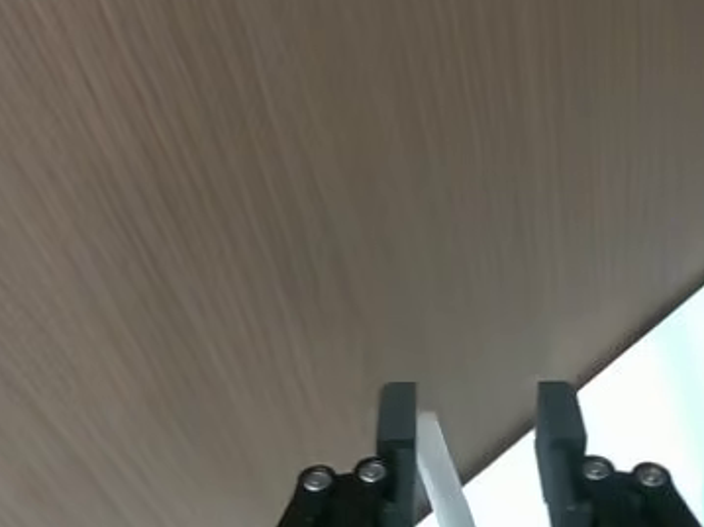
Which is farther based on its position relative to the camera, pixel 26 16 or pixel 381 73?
pixel 381 73

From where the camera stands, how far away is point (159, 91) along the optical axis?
9.82 inches

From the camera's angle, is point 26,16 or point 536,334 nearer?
point 26,16

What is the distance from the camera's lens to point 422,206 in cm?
33.4

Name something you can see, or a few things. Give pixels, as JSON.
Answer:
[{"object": "straw", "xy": [448, 486]}]

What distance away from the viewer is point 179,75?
250mm

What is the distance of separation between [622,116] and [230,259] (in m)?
0.221

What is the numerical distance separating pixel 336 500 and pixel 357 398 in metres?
0.206

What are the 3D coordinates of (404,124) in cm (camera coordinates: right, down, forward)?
(2.2, -5.6, 30.9)

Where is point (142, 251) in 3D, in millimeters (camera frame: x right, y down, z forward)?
(-70, -4, 270)

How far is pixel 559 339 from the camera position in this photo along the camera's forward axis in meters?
0.438

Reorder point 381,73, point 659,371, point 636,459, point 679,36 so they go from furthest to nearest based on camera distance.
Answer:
point 659,371
point 636,459
point 679,36
point 381,73

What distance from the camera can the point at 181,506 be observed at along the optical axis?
328 mm

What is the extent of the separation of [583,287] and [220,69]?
258 mm

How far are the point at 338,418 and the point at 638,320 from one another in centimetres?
23.0

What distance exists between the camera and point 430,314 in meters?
0.366

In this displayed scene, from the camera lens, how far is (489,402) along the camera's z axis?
16.64 inches

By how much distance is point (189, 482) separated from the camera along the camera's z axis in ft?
1.066
